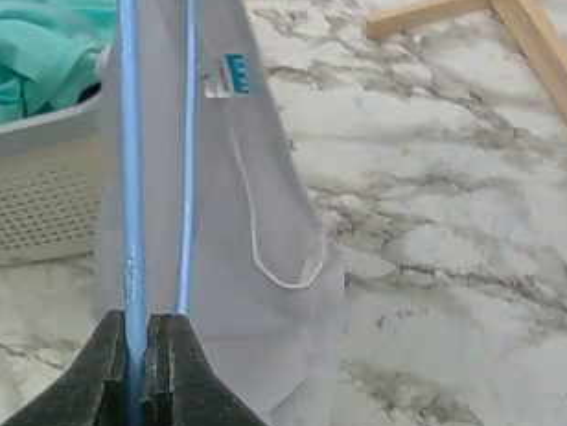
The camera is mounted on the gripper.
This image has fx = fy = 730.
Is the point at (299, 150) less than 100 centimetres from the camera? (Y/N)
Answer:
Y.
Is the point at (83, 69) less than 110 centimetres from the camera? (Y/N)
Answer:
Y.
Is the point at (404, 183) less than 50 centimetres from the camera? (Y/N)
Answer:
N.
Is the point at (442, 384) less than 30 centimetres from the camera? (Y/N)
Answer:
N.
